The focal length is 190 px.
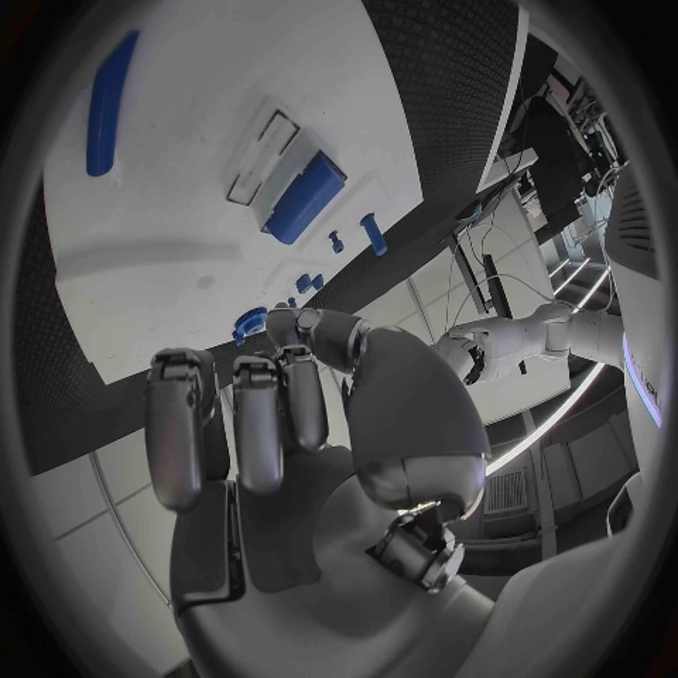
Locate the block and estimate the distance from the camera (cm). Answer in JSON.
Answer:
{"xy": [301, 198], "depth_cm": 11.5}

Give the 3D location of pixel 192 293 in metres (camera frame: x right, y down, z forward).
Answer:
(-0.143, -0.037, 0.158)

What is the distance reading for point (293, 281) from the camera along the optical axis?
284 millimetres

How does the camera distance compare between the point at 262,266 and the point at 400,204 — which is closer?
the point at 262,266

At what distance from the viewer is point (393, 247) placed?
446mm

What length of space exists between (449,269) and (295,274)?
4.095ft

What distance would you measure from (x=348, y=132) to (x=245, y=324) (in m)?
0.261

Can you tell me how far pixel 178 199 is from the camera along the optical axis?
8.2 centimetres

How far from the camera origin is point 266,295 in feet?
0.908

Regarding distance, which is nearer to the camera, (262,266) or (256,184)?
(256,184)

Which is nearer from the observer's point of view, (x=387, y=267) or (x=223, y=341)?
(x=223, y=341)

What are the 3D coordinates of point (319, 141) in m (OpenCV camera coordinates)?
(-0.010, -0.110, 0.105)

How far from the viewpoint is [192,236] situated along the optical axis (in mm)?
112

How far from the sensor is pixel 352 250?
0.999 ft

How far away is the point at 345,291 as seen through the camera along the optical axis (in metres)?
0.569

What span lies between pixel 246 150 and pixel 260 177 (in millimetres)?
18

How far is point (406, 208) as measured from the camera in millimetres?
266

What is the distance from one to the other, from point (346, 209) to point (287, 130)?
4.81 inches
